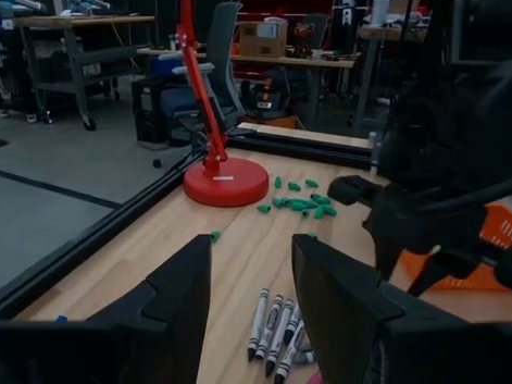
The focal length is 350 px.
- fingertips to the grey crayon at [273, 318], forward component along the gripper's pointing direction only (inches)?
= 7.4
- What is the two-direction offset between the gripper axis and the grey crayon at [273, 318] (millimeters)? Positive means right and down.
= (36, 182)
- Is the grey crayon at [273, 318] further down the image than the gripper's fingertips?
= yes
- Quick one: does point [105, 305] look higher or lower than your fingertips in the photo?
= lower
